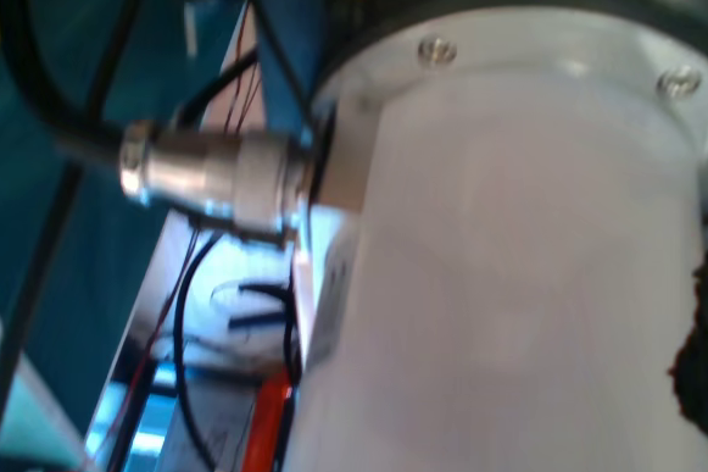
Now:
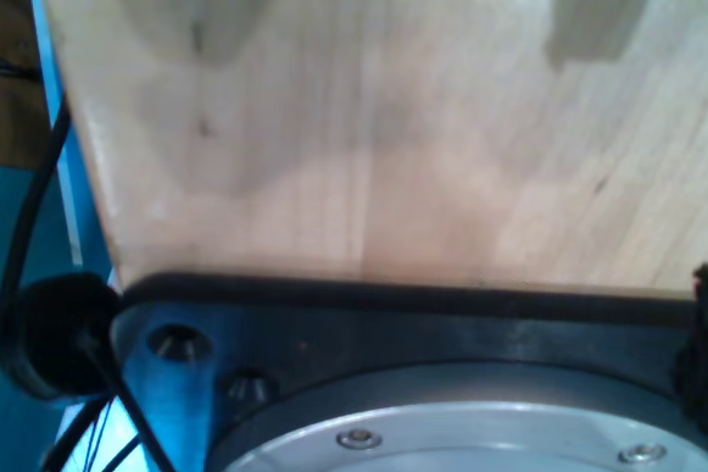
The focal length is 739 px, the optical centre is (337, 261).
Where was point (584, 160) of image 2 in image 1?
out of view
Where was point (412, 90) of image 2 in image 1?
out of view
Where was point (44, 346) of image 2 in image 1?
out of view
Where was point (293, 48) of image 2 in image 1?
out of view
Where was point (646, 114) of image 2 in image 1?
out of view
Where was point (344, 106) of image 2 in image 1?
out of view
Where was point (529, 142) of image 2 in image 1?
out of view
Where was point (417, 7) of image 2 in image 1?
out of view
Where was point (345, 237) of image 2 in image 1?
out of view
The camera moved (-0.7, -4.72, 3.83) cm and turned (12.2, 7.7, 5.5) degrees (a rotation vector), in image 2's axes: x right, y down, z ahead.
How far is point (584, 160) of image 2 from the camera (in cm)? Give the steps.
Same point in image 1: out of view, so can't triangulate
Depth by eye ≈ 11.3 cm
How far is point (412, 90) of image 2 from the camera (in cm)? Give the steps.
Same point in image 1: out of view, so can't triangulate
Depth by eye ≈ 10.5 cm
